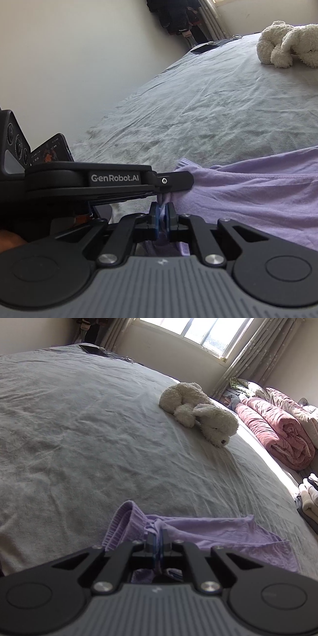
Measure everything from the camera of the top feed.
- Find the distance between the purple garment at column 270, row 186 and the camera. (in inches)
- 6.0 in
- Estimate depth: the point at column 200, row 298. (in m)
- 0.038 m
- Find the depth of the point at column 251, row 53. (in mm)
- 565 mm
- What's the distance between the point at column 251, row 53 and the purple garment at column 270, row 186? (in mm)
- 658 mm
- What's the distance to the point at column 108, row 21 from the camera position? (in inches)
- 57.2 in
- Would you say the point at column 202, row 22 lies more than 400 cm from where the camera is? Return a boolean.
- False
